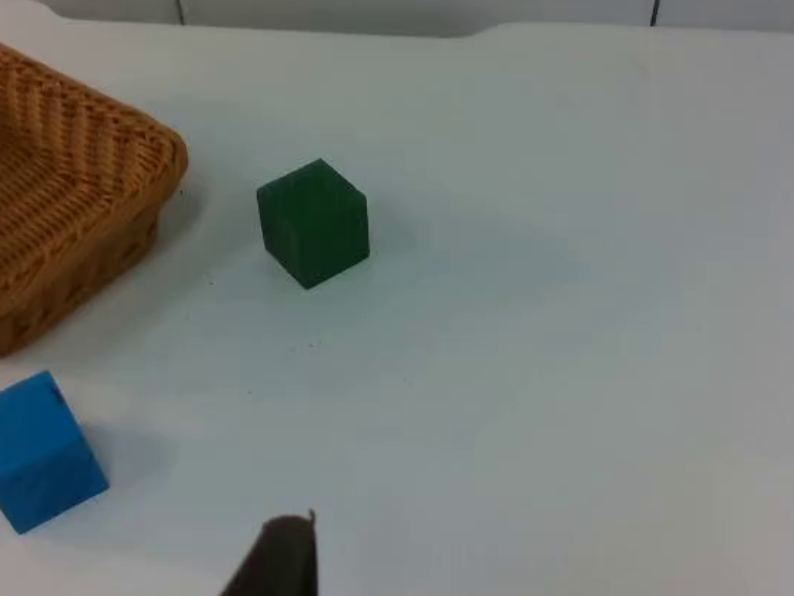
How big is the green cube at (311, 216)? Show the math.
Physical size: about 6.5 cm
Opposite edges: (291, 174), (339, 271)
Apparent size = sqrt((339 - 291)^2 + (271 - 174)^2) = 108 px
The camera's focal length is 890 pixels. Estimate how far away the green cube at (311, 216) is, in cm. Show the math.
Depth = focal length * physical size / apparent size = 890 * 6.5 / 108 = 53.6 cm
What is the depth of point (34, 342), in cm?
53.0
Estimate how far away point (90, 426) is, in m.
0.49
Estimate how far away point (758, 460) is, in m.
0.45
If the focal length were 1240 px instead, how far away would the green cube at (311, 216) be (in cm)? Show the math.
Depth = focal length * physical size / apparent size = 1240 * 6.5 / 108 = 74.6 cm
